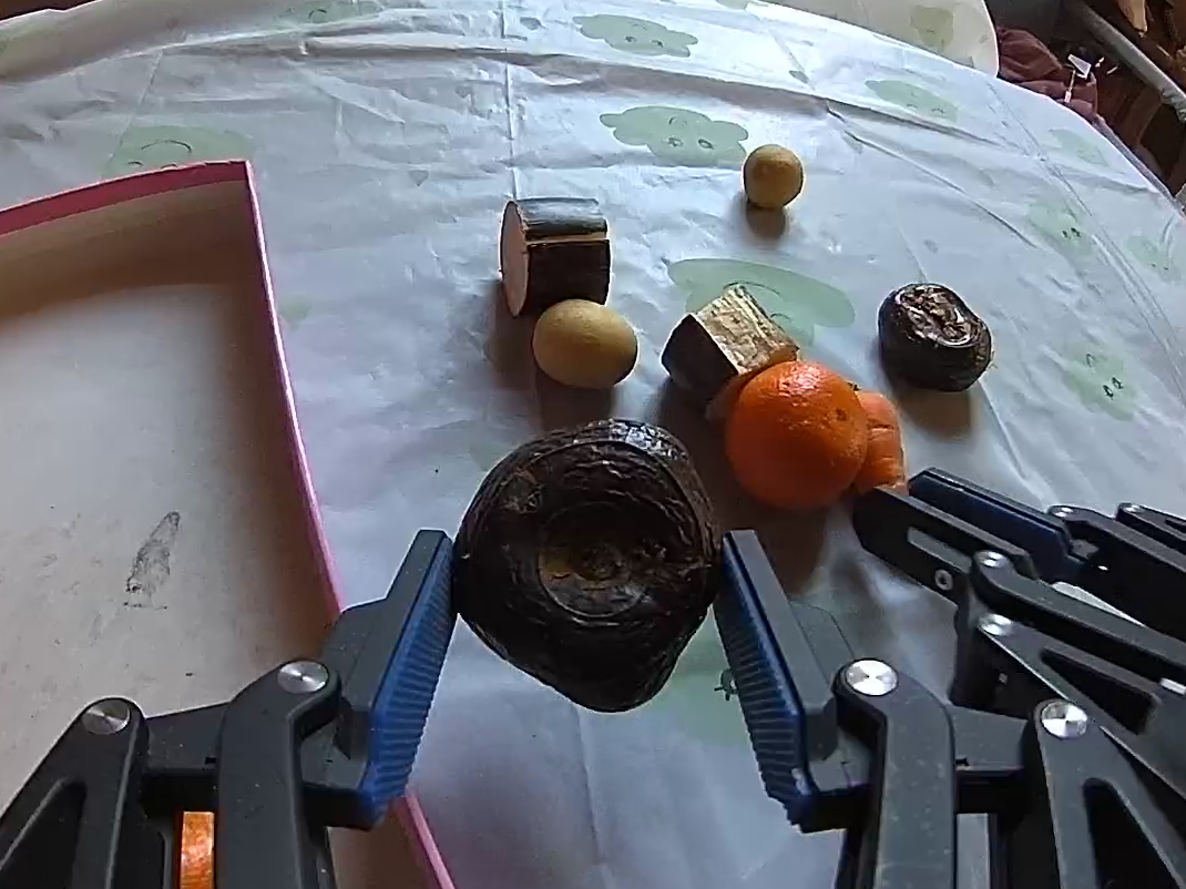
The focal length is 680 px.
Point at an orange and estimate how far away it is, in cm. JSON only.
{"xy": [798, 429], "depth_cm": 16.1}
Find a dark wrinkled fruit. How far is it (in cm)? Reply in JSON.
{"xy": [589, 543], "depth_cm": 11.1}
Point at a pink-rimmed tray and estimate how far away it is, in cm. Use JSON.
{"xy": [29, 443], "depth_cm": 14.2}
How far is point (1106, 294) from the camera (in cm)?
29.3
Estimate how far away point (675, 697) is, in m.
0.144
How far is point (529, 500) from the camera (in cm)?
11.3
